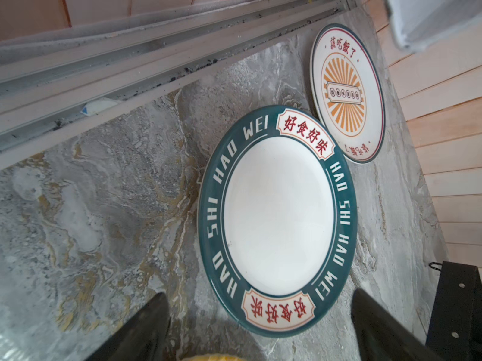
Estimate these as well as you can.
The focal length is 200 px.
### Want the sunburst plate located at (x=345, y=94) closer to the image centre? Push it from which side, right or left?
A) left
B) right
B) right

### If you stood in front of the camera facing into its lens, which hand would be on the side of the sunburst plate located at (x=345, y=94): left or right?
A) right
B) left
B) left

